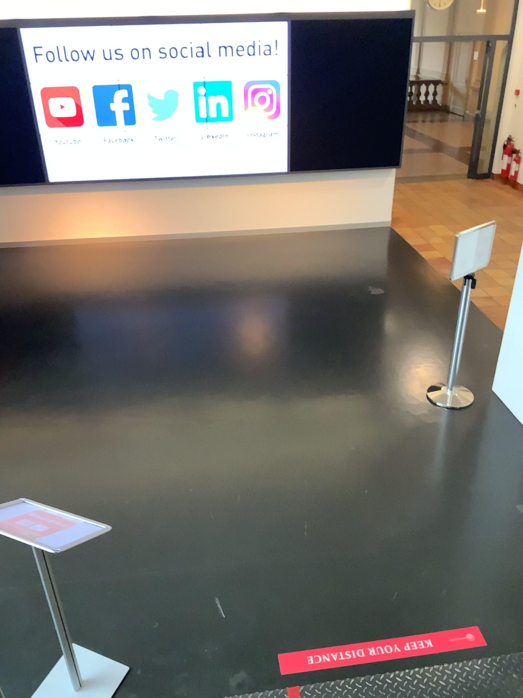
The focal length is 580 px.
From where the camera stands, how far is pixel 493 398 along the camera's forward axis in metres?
4.47

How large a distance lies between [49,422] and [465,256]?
328 centimetres

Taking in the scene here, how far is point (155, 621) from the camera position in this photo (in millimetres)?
2857

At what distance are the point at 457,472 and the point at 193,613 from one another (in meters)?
1.90

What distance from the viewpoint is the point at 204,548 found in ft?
10.7

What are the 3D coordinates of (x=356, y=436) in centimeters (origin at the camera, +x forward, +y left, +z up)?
(412, -69, -67)

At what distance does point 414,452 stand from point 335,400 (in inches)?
30.8

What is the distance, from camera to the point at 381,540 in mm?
3291

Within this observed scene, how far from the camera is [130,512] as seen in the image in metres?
3.50

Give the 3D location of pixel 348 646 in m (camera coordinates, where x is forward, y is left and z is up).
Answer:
(2.74, -0.42, -1.44)

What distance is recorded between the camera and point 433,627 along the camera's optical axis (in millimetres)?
2807

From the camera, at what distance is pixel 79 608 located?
293 centimetres

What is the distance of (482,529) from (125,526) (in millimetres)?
2068

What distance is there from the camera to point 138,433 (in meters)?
4.18

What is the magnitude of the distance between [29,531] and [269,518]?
170 cm

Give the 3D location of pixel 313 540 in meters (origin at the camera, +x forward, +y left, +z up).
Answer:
(3.30, -0.30, -1.13)

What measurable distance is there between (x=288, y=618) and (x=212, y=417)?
69.1 inches

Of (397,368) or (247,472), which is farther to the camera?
(397,368)

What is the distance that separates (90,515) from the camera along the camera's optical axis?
344 centimetres
